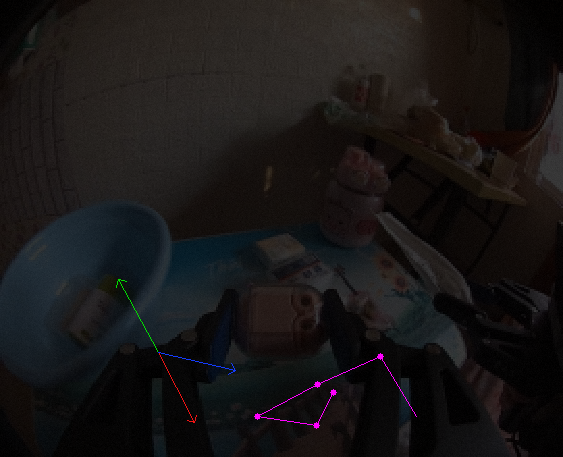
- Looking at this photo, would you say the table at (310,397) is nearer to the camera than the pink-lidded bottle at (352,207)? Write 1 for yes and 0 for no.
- 1
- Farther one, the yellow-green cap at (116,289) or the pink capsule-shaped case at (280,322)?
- the yellow-green cap
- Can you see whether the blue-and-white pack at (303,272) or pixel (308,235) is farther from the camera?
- pixel (308,235)
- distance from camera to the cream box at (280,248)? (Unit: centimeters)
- approx. 30.7 cm
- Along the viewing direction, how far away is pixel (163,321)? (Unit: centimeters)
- approx. 20.8 cm
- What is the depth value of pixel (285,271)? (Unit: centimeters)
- approx. 26.7 cm
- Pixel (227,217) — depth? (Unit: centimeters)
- approx. 79.3 cm
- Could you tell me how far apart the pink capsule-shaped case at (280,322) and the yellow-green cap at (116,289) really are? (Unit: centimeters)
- approx. 19.7 cm
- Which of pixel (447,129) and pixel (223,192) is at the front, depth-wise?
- pixel (447,129)
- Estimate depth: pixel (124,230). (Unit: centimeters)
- approx. 23.0 cm
